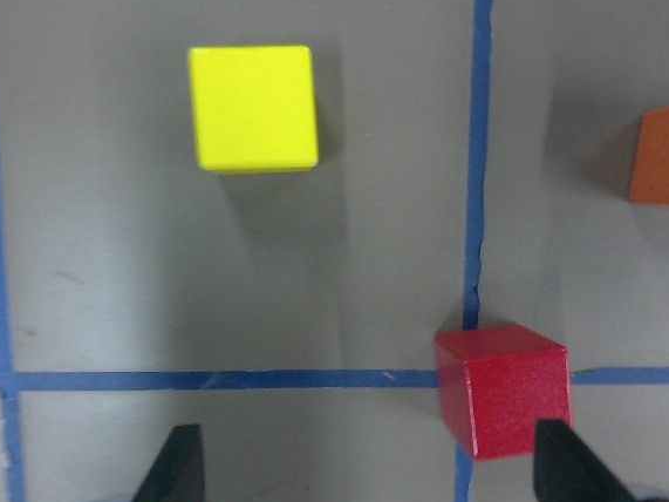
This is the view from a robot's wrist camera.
<question>Suppose the red block located at column 504, row 380 gets nudged to the right in the picture; would it end up more centred?</question>
<answer>no</answer>
<question>If I poke the left side of the red block located at column 504, row 380, as seen in the image, does it move closer to the yellow cube located at column 252, row 93?</question>
<answer>no</answer>
